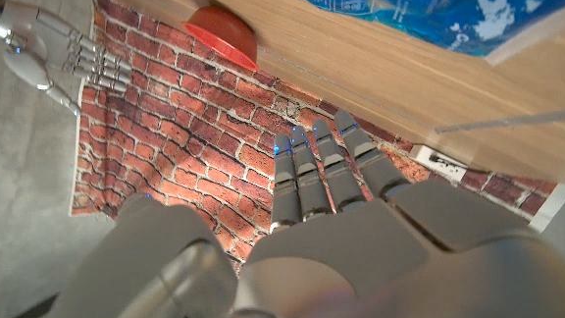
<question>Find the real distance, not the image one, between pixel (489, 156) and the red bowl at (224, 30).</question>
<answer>It's about 0.576 metres.</answer>
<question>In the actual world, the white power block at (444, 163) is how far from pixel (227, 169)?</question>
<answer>It comes to 0.703 metres.</answer>
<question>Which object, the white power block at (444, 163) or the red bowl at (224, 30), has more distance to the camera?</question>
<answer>The farther one is the white power block.</answer>
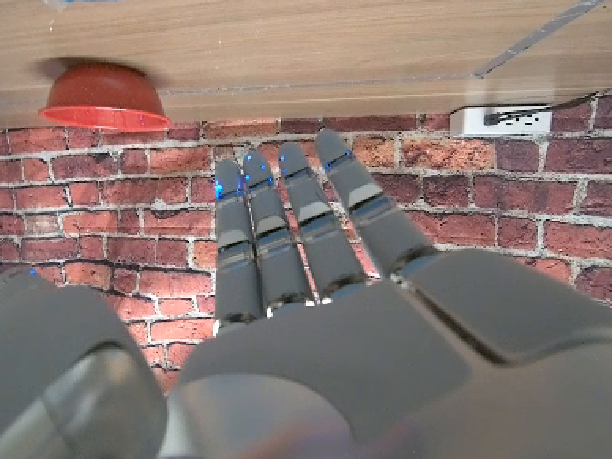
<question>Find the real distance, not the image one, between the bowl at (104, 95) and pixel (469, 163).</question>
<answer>It's about 0.674 metres.</answer>
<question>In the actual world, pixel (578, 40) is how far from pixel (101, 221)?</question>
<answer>It comes to 0.926 metres.</answer>
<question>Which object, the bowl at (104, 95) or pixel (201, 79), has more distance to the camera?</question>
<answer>The farther one is pixel (201, 79).</answer>
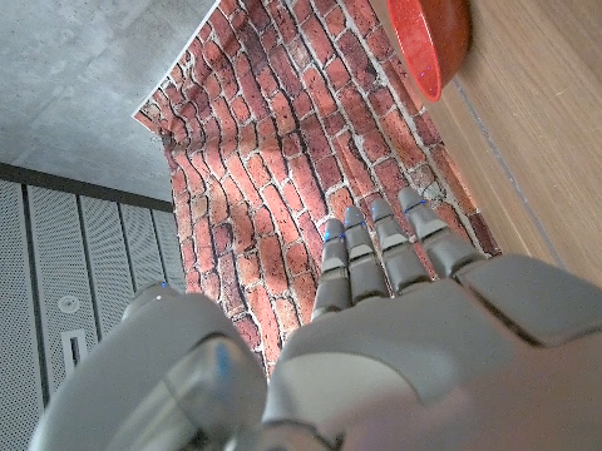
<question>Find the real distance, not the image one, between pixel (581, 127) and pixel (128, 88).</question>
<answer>It's about 1.385 metres.</answer>
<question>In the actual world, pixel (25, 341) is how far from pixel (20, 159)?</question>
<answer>It comes to 0.704 metres.</answer>
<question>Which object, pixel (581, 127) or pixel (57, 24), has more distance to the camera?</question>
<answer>The farther one is pixel (57, 24).</answer>
